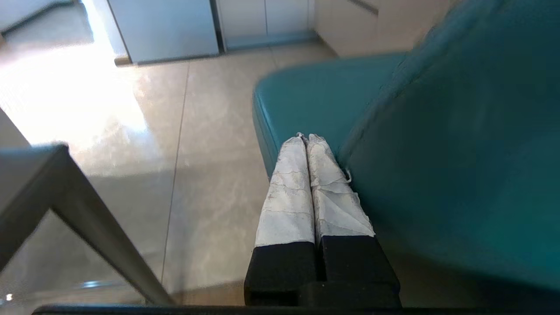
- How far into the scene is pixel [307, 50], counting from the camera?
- 2.1 m
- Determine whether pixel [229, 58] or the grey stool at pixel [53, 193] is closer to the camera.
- The grey stool at pixel [53, 193]
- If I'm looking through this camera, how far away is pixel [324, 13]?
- 1.8 m
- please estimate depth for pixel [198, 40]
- 2.0 m
